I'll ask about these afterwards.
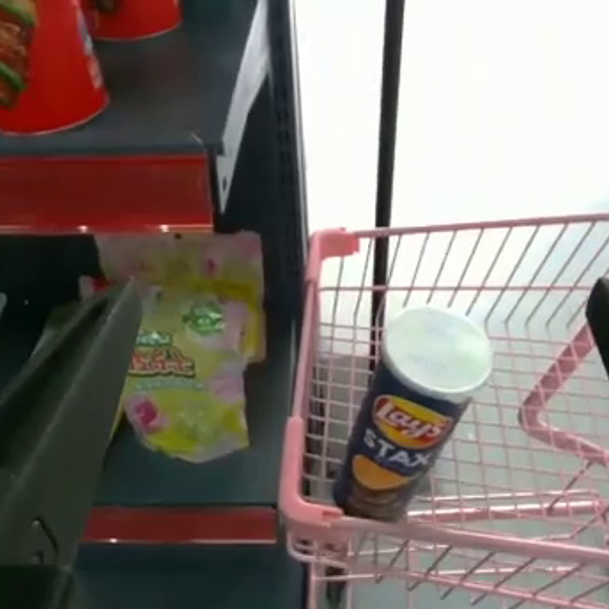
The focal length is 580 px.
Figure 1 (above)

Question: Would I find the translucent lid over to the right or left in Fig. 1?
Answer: right

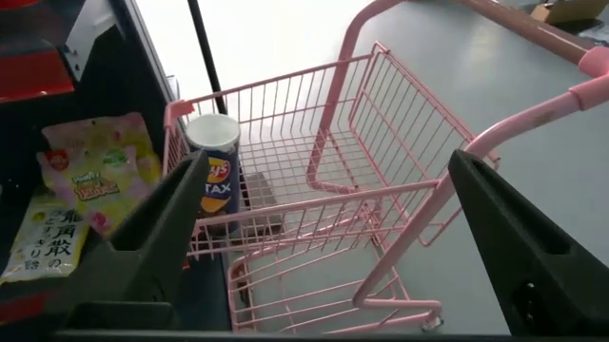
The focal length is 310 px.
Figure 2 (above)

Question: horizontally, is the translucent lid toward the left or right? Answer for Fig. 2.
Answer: left

